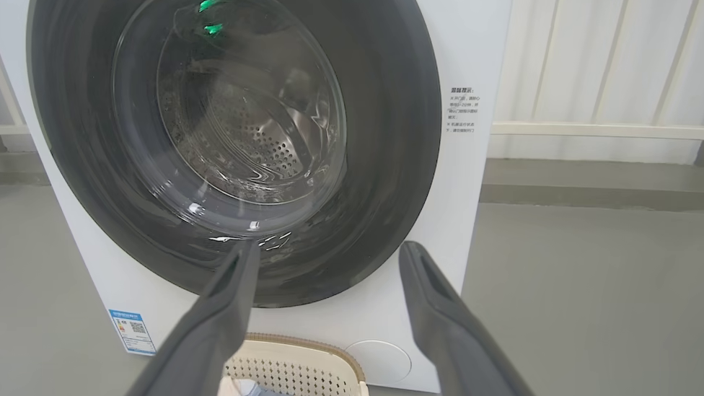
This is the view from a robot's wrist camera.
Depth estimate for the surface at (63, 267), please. approximately 92.0 centimeters
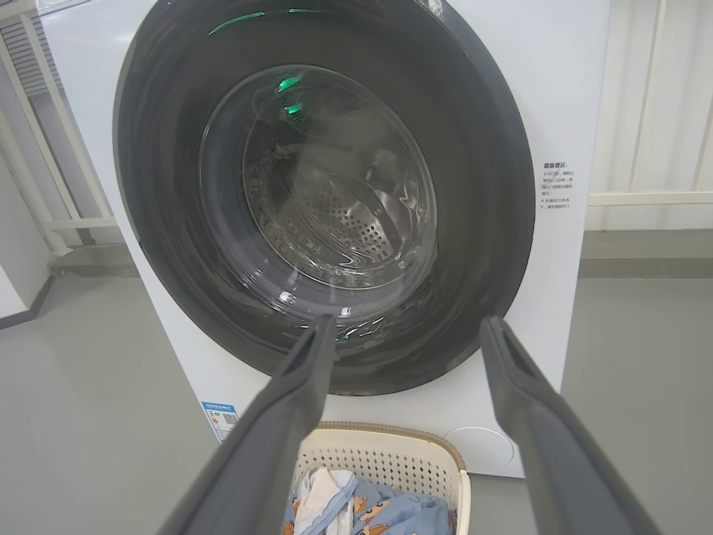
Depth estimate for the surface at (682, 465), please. approximately 51.3 centimeters
